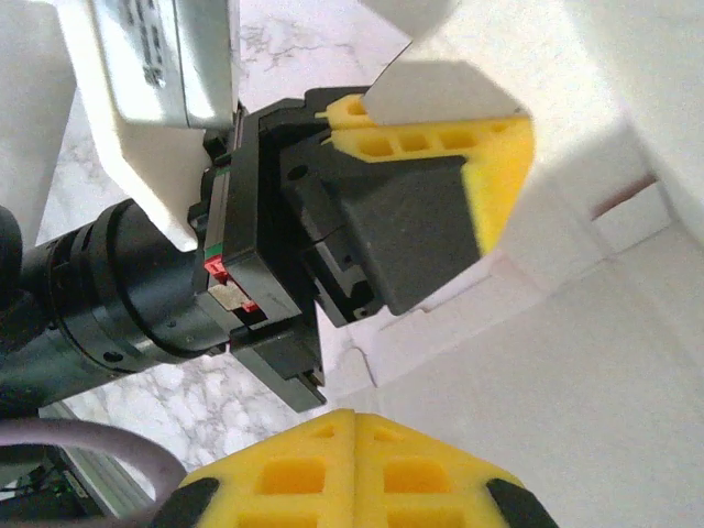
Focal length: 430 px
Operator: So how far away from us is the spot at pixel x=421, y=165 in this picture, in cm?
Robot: 11.0 centimeters
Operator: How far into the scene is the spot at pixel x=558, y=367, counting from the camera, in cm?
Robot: 18.6 centimeters
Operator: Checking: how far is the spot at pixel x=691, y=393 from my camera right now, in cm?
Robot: 16.0 centimeters
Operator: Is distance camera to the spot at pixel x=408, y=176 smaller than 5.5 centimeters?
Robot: no
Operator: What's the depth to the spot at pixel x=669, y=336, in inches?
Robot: 6.5 inches
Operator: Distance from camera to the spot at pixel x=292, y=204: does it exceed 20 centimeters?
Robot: no
